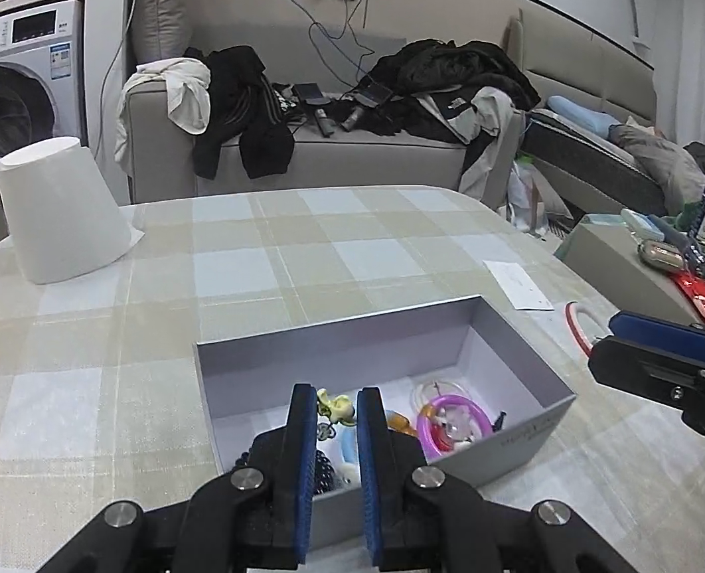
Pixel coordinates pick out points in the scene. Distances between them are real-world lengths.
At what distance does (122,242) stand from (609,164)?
194.2 centimetres

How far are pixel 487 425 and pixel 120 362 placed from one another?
250mm

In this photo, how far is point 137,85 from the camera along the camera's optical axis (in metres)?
0.885

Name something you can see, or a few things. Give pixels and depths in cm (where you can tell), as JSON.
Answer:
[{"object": "purple ring toy", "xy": [449, 425]}, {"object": "upturned white tub", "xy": [61, 210], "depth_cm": 29.2}, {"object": "grey open box", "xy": [333, 339], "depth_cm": 22.8}]

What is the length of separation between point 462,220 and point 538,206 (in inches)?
51.66

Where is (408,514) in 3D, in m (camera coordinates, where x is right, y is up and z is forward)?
(0.011, -0.044, 0.070)

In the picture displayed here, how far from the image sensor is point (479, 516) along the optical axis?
6.5 centimetres

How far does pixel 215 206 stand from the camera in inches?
18.84

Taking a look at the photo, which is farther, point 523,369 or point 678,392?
point 523,369

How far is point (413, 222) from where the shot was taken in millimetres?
507

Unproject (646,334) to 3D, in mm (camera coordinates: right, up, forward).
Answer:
(138, -21, 155)

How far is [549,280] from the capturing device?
1.409 feet

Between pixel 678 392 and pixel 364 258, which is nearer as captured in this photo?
pixel 678 392

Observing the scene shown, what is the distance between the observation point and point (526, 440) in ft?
0.631

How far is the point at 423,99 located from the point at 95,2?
116.2 cm

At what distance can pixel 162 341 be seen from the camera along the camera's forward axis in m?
0.276

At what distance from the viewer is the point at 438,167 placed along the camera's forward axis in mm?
1342
